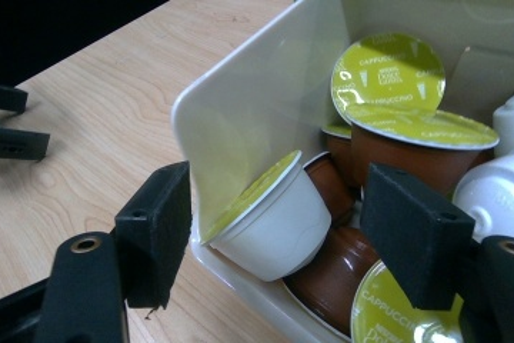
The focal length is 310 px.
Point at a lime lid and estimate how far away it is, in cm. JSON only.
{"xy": [389, 70], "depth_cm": 15.6}
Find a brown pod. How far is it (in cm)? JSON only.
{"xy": [323, 283], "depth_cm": 11.6}
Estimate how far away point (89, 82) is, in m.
0.344
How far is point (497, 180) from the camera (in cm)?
9.9
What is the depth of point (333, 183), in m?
0.147
